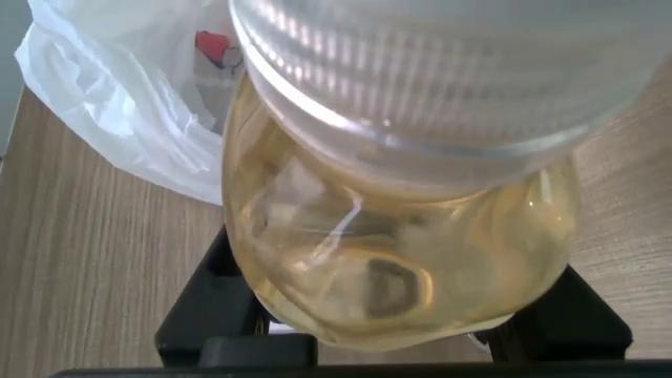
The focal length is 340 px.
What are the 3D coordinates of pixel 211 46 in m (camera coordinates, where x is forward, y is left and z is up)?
(0.305, 0.110, 0.127)

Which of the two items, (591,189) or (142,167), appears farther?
(591,189)

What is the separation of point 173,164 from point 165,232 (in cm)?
5.6

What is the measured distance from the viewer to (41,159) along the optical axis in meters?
0.222

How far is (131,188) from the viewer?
24.1cm

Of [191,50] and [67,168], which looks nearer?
[67,168]

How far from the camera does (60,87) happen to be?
19.4cm

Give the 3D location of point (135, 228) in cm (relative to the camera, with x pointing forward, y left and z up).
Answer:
(23.1, 13.4, -2.7)

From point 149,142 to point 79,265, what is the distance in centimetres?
8.9

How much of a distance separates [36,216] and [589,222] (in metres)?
0.447

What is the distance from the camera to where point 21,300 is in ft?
0.615

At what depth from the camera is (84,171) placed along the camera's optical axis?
0.232m

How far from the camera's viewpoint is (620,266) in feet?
1.004

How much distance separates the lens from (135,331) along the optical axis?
20.5 centimetres

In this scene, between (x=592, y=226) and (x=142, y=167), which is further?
(x=592, y=226)

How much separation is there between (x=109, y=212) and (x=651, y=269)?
427mm

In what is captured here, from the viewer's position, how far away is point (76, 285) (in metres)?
0.202
